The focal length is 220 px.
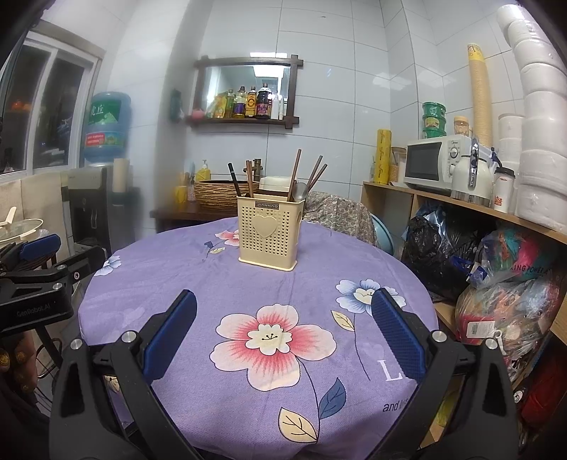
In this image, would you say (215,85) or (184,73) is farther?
(215,85)

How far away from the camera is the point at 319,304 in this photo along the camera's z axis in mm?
358

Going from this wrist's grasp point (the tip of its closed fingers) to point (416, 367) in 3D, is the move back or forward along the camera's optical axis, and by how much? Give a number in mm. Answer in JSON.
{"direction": "back", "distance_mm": 72}

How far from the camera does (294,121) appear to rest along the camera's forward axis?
130.8cm

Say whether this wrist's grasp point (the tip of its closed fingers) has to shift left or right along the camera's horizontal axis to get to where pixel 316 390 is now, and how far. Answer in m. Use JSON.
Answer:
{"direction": "right", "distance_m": 0.034}

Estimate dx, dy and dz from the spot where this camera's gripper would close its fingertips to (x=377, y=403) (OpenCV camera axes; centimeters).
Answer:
(10.0, 15.3, 3.3)

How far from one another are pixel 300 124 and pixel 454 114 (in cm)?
105.9

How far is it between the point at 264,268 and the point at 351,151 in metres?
1.24

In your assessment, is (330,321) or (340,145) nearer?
(330,321)

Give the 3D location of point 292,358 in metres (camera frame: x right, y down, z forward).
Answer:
(0.011, 0.162, 0.237)

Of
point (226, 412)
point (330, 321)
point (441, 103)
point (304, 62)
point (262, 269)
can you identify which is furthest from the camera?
point (304, 62)

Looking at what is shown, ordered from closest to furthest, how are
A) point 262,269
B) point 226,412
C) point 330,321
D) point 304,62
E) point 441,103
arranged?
1. point 226,412
2. point 330,321
3. point 262,269
4. point 441,103
5. point 304,62

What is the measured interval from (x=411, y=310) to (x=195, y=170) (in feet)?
4.87

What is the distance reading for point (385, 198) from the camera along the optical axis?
148.1 centimetres

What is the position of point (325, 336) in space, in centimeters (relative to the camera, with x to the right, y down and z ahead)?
(6.0, 15.3, 27.9)

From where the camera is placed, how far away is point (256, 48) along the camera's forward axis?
1185 mm

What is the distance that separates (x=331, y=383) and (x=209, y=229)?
2.081 ft

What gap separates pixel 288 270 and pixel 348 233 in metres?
0.66

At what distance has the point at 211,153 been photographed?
4.543ft

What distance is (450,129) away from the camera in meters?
0.87

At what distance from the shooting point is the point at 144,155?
984mm

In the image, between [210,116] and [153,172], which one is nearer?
[153,172]

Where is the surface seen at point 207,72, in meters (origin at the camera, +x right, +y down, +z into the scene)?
(-0.559, -1.144, 1.220)

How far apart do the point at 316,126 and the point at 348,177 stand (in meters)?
0.42

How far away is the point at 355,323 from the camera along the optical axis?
0.31 m

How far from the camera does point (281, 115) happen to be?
1.27 meters

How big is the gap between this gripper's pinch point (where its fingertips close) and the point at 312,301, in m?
0.26
